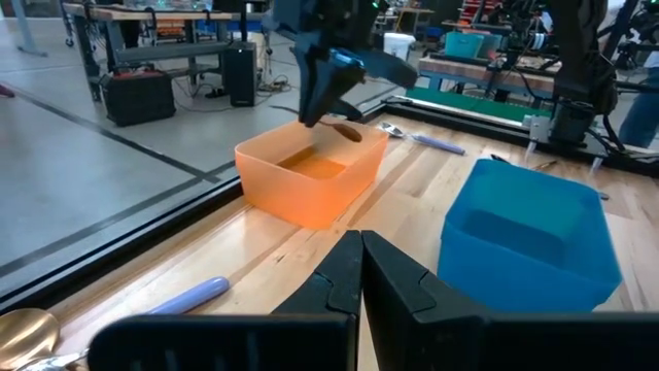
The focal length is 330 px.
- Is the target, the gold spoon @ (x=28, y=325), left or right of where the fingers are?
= left
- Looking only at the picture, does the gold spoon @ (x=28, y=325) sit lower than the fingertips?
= Yes
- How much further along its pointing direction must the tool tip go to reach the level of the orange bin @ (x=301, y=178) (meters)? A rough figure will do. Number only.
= 0.23
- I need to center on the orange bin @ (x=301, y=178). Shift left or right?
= left
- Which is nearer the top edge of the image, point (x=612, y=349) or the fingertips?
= The fingertips
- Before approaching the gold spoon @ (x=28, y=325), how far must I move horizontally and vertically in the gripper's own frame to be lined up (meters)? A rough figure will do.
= 0.22 left; 0.11 down
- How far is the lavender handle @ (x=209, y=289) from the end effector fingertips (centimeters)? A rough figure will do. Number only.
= 21
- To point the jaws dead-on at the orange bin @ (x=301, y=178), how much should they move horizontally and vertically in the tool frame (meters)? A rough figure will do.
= 0.04 left; 0.05 down
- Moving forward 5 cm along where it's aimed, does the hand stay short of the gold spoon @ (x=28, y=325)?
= Yes
